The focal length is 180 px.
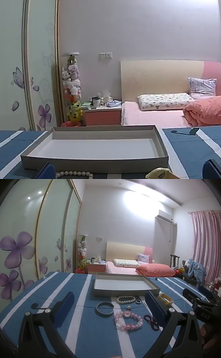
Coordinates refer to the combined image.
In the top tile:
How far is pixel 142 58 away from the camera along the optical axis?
2401mm

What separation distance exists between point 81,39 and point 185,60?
1486 millimetres

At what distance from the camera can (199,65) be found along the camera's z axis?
2263 mm

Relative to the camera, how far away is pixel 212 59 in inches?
90.66

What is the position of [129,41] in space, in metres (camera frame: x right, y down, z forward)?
(0.247, -0.677, 2.397)

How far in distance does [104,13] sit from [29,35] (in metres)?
1.179

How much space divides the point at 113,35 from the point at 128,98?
0.895 meters

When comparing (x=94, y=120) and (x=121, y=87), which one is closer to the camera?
(x=94, y=120)

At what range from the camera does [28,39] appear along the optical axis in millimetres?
1619

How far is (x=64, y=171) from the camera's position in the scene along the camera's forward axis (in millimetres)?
339

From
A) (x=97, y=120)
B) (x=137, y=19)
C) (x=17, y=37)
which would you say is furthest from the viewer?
(x=137, y=19)

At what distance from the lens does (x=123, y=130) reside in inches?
20.56

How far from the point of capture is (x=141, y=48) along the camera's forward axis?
239.2cm

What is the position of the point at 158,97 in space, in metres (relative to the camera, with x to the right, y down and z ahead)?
(0.591, 0.093, 2.126)

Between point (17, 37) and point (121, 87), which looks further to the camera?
point (121, 87)

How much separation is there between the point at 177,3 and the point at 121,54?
3.781 feet

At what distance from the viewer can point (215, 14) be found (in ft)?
7.297
